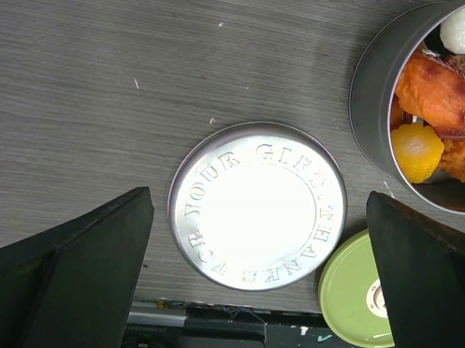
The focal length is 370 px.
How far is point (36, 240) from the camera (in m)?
0.089
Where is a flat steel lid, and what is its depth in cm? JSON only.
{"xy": [256, 204], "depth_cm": 26.5}
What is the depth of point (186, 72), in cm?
24.8
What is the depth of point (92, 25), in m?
0.233
